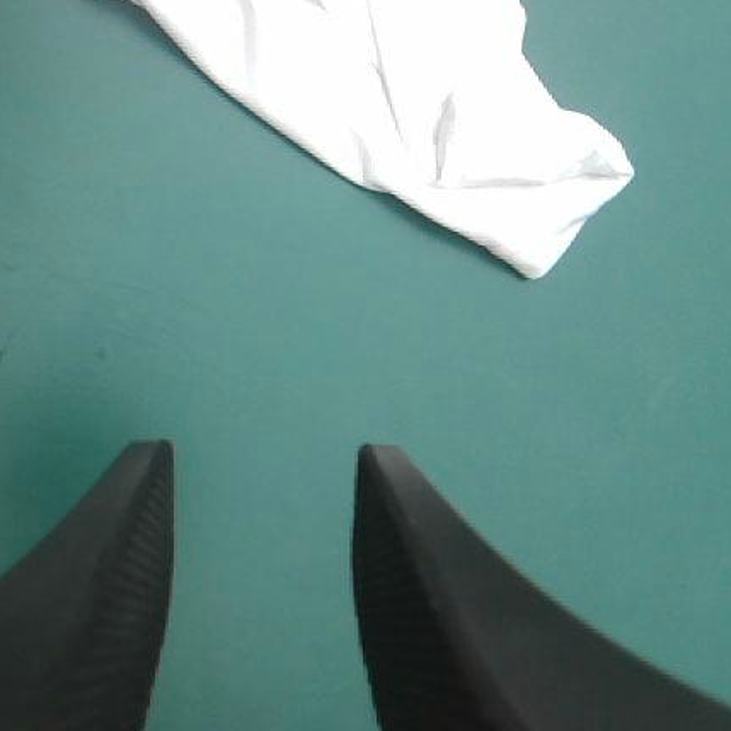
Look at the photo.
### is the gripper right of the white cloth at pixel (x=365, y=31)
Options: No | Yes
No

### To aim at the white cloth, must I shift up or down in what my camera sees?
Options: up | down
up

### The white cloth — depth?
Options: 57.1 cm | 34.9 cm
34.9 cm

